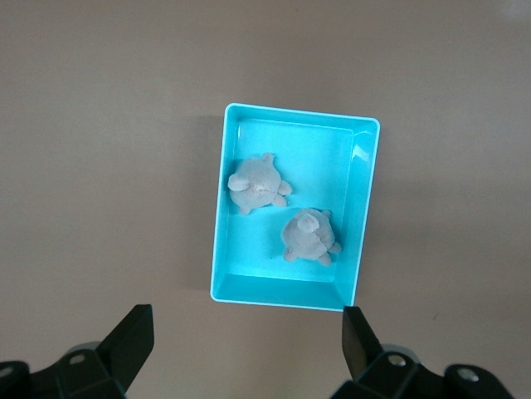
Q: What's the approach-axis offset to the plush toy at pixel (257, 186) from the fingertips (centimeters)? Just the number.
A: 37.9
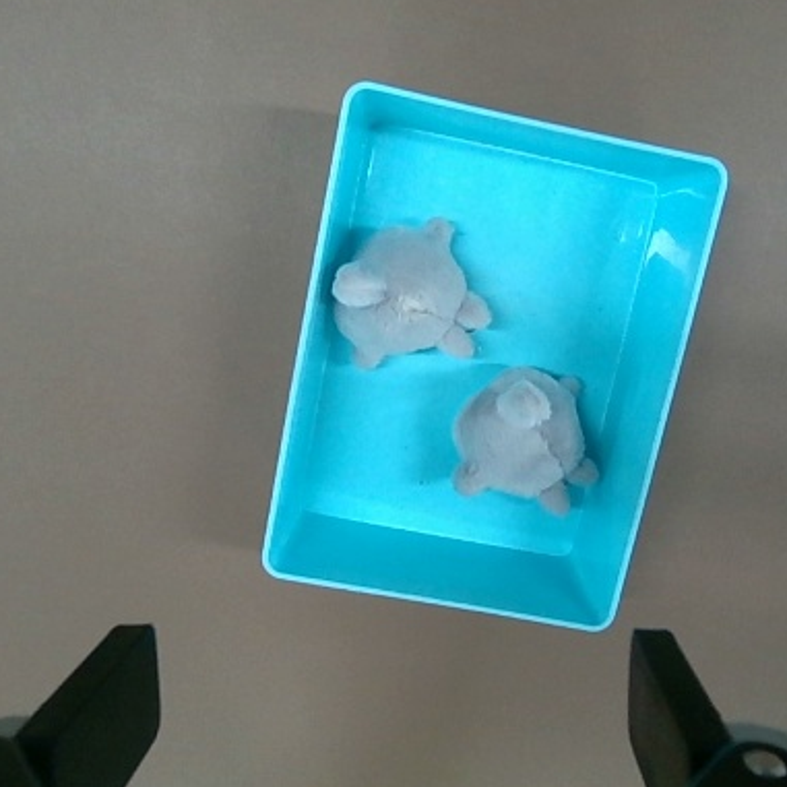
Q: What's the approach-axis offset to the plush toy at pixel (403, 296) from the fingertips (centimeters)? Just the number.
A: 37.2
